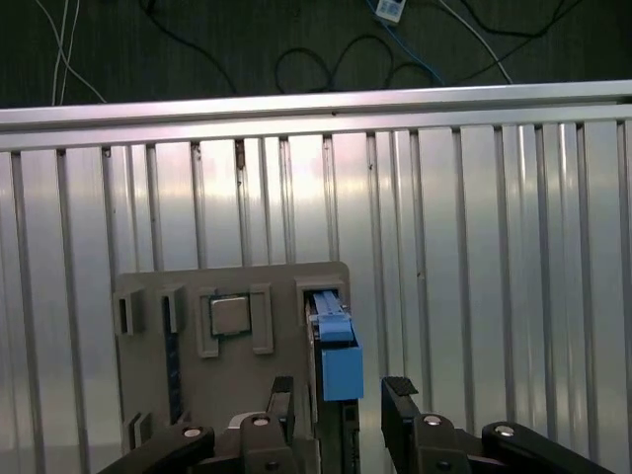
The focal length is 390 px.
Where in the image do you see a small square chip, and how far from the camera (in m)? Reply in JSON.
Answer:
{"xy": [229, 316], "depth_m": 0.338}

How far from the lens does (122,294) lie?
12.68 inches

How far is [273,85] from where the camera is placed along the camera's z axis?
3.860 ft

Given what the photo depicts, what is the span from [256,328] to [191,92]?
103.2cm

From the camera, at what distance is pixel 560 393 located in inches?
14.49

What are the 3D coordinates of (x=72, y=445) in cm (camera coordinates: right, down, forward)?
(-22.0, 18.5, 35.2)

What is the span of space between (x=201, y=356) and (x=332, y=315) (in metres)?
0.172

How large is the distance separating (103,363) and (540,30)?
146.9cm

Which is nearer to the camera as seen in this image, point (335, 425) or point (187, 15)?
point (335, 425)

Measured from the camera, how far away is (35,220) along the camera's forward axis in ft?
1.141

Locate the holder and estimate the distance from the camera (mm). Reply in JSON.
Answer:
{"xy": [258, 286], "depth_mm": 339}

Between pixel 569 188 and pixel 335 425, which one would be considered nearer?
pixel 335 425

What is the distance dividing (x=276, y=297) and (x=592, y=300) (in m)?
0.298

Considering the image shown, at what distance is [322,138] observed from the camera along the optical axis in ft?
1.168

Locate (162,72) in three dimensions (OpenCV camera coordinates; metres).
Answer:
(-0.457, -0.512, 1.166)

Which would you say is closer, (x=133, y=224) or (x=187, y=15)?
(x=133, y=224)

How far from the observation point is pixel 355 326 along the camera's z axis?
358 millimetres

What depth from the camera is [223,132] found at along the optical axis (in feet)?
1.155

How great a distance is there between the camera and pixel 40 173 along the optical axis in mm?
348
